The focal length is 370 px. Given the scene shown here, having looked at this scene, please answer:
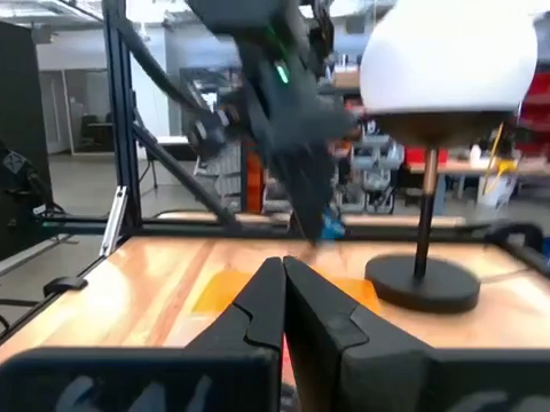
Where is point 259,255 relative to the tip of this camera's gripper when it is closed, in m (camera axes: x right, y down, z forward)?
(-0.031, 0.072, 0.566)

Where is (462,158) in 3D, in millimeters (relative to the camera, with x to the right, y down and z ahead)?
(1134, -289, 2358)

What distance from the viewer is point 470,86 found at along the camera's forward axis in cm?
42.8

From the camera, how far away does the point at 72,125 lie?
4326mm

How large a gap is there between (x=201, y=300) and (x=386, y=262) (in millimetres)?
297

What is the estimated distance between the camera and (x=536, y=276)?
61.3 centimetres

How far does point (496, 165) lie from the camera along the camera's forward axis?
7.311 feet

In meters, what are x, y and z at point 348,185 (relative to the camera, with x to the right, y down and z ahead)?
(0.449, -0.123, 2.344)

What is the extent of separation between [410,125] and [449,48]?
0.093m

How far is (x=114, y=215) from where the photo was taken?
0.706 meters

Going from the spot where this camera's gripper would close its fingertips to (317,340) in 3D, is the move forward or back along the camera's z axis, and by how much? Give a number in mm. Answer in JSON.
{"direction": "back", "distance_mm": 39}

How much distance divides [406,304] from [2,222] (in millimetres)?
2720

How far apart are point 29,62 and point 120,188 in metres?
2.524

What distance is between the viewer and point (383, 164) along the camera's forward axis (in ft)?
7.352

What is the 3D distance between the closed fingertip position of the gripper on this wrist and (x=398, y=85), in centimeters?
41.1

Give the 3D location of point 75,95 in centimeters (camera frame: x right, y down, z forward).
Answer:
(-241.0, -133.2, 427.9)

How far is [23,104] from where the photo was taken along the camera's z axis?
249.2 cm

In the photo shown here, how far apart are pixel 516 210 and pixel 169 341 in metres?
3.964

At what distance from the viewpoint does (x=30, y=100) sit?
2.554 metres

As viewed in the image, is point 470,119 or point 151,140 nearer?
point 470,119

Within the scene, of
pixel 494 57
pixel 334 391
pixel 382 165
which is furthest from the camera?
pixel 382 165

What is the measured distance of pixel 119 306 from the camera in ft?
1.617

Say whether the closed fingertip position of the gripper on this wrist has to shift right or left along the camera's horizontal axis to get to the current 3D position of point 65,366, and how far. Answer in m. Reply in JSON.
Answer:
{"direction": "left", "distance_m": 0.021}

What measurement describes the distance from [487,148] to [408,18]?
2.197m

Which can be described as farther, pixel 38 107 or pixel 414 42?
pixel 38 107

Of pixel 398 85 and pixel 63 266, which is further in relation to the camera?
pixel 63 266

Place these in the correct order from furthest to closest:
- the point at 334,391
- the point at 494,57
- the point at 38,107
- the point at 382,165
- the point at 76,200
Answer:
the point at 76,200
the point at 38,107
the point at 382,165
the point at 494,57
the point at 334,391
